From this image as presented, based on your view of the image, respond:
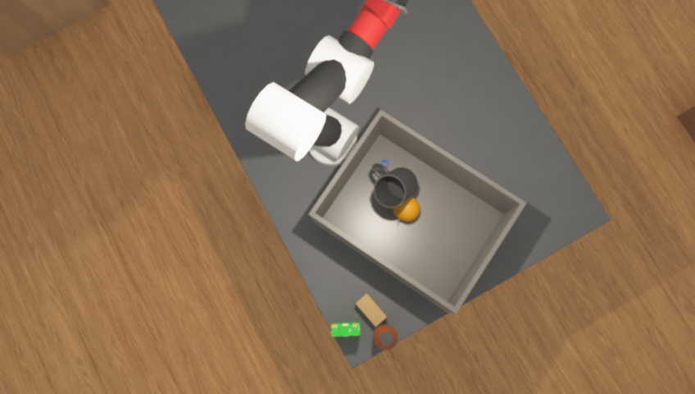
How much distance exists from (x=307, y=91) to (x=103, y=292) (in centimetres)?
149.9

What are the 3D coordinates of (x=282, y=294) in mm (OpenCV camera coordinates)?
(-240, 357, 2198)

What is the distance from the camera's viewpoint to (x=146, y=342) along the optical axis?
85.92 inches

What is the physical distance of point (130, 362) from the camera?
7.126 ft

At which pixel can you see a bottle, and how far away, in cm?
[385, 336], 136.4 cm

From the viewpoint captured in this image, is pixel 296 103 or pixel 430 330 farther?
pixel 430 330

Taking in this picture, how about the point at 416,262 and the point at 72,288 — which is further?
the point at 72,288

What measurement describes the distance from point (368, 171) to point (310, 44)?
0.38m

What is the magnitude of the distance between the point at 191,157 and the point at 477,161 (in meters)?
1.19

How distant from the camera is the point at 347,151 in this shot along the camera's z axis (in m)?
1.53

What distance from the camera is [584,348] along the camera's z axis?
7.016 feet

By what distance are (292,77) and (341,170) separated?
365mm

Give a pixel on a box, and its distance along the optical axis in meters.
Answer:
(371,309), 1.466 meters

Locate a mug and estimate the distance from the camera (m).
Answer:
(392, 187), 1.481 m

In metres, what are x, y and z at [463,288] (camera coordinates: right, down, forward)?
(0.268, 0.211, 1.379)

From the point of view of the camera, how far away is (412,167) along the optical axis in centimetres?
155.5

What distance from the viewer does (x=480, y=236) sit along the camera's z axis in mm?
1521

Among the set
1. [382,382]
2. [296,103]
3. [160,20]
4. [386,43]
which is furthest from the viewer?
[160,20]

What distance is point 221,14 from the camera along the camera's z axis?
1.64 metres

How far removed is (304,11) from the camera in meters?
1.64
